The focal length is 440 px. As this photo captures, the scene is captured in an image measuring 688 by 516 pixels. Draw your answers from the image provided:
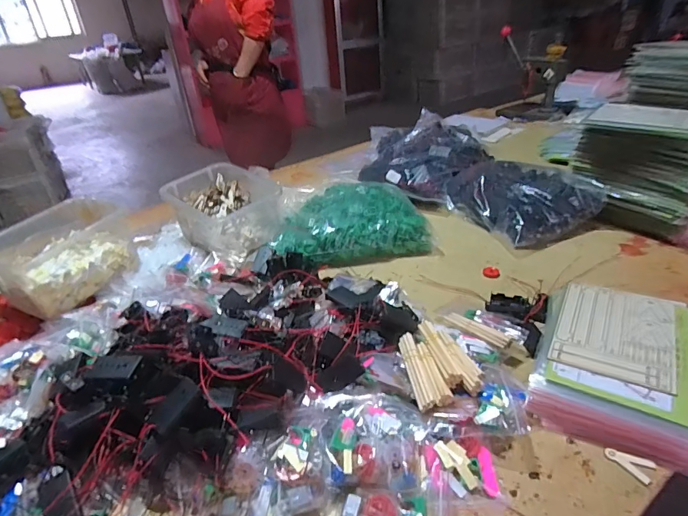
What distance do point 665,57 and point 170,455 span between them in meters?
1.07

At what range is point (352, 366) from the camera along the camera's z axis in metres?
0.53

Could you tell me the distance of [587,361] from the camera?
0.53 m

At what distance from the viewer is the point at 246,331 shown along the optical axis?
57.6 cm

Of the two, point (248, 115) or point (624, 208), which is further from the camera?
point (248, 115)

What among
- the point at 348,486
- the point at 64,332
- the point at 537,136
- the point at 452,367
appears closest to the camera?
the point at 348,486

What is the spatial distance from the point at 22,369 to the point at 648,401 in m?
0.74

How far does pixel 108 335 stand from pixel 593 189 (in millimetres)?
903

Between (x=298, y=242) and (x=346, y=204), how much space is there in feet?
0.43

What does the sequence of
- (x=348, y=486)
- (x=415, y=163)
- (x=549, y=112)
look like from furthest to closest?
(x=549, y=112) > (x=415, y=163) > (x=348, y=486)

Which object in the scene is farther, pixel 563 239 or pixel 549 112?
pixel 549 112

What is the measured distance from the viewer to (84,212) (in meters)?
0.87

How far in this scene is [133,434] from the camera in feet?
1.51

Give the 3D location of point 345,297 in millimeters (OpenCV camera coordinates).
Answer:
(2, 56, 627)

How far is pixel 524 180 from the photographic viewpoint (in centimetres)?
92.2

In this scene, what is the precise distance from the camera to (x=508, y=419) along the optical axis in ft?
1.58

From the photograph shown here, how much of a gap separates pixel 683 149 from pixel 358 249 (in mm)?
582

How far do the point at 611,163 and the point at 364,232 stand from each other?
49.0 cm

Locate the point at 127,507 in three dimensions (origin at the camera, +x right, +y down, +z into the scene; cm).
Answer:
(-22.1, 25.5, 44.5)

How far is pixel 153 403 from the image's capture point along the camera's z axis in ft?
1.56

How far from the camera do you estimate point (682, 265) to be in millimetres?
763

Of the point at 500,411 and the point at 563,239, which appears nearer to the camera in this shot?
the point at 500,411

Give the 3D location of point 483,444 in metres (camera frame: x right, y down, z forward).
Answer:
(0.152, 0.204, 0.484)
